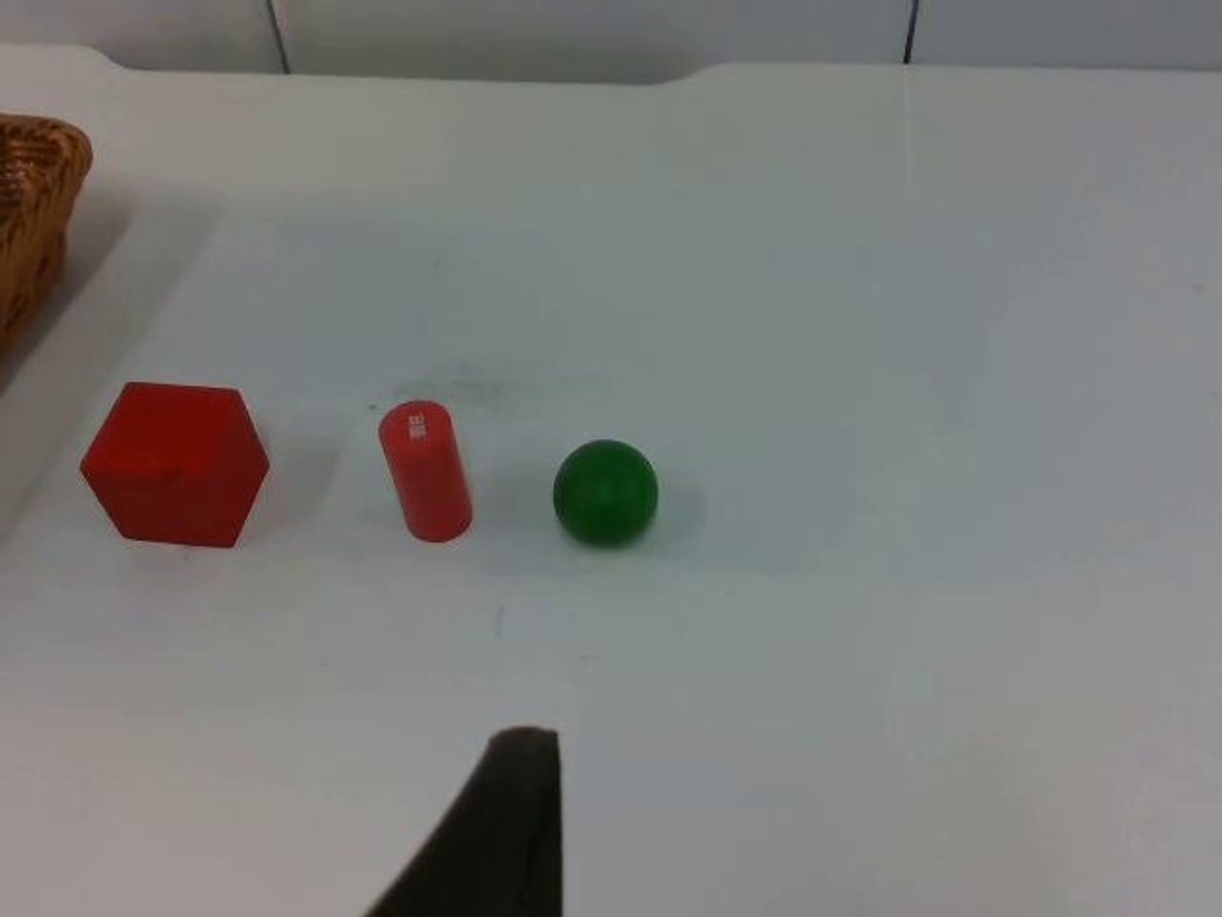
Edge to edge, the cube spans 73 mm.
Edge to edge, the cylinder spans 29 mm.
